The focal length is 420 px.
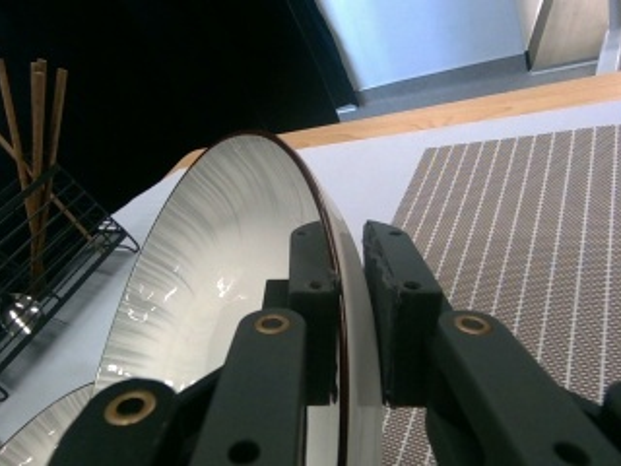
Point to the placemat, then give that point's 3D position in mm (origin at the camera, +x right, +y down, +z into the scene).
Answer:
[557, 224], at (149, -5, 253)

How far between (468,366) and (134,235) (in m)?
0.53

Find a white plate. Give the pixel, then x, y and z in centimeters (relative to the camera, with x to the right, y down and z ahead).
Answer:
(220,263), at (-4.2, 1.4, 19.7)

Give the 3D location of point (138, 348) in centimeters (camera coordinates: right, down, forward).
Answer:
(-8.3, 5.6, 20.3)

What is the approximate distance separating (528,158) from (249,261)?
0.758 feet

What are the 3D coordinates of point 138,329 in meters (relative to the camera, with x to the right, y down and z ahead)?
(-0.083, 0.047, 0.204)

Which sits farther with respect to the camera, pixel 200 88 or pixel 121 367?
pixel 200 88

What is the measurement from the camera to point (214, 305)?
7.87 inches

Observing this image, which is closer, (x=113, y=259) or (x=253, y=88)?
(x=113, y=259)

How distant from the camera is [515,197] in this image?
0.934ft

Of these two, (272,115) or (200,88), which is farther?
(272,115)

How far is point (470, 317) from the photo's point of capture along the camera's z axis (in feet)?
0.24

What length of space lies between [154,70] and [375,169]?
1.22m

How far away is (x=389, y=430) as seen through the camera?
0.690 ft

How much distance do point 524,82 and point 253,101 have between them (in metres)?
1.02

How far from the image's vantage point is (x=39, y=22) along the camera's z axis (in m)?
1.12

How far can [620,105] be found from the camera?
0.30 metres

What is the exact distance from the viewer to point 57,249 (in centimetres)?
49.9

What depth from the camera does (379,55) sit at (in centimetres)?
185.5
